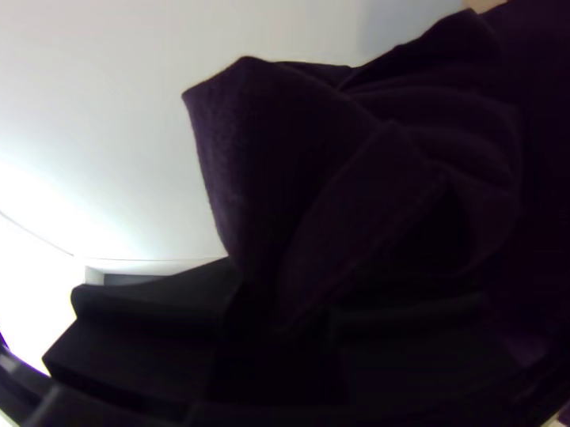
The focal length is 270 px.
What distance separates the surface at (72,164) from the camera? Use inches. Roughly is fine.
19 inches, roughly.
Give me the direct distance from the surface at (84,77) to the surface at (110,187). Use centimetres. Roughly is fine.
They're about 39 centimetres apart.
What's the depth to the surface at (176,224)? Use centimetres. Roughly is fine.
Somewhere near 92 centimetres.
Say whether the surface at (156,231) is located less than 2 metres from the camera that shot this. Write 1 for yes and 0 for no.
1
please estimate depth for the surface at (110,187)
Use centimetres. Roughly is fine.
Depth: 62 centimetres.
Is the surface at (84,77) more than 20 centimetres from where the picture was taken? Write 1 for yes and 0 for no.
1
